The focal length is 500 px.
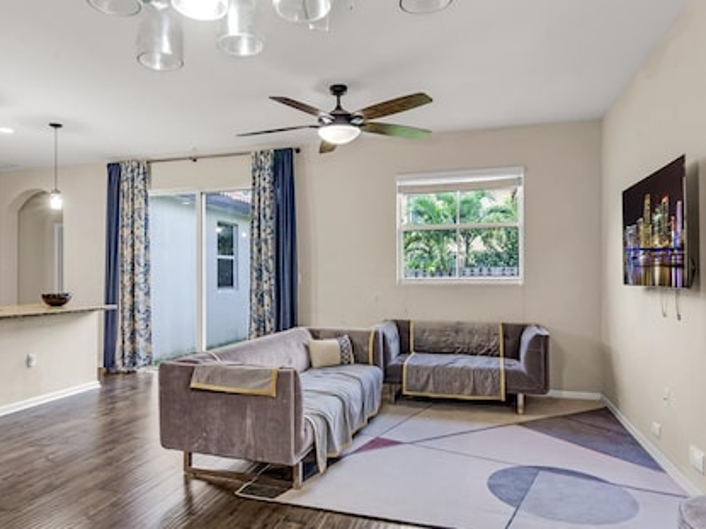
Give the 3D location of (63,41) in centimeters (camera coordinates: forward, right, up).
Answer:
(339, -202, 155)

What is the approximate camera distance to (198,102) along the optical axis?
4722 millimetres

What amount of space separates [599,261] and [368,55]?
340 cm

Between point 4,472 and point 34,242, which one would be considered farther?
point 34,242

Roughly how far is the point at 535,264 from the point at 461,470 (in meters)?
2.91

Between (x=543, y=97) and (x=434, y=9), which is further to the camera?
(x=543, y=97)

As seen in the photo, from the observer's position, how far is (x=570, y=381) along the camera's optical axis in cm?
555

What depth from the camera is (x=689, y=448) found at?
10.4 feet

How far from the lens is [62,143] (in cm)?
603

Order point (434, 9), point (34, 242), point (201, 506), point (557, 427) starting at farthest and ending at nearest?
point (34, 242) → point (557, 427) → point (201, 506) → point (434, 9)

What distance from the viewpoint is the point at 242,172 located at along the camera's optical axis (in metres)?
6.58

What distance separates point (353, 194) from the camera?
6179 mm

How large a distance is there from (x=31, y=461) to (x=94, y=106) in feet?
10.5

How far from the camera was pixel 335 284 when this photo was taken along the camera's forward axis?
6.23 meters

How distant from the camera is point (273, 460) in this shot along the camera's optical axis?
9.86 ft

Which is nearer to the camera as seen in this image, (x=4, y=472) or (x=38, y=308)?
(x=4, y=472)

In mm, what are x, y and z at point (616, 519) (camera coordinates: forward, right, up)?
(2785, 1406, -1371)

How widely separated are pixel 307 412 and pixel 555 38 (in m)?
3.07

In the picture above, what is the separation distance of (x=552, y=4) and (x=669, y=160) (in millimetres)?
1321

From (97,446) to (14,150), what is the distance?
180 inches

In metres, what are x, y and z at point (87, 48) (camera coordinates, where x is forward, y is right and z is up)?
(3.50, -1.91, 1.55)

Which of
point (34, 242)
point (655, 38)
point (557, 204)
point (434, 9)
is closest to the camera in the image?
point (434, 9)

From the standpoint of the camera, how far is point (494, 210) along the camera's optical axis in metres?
5.87
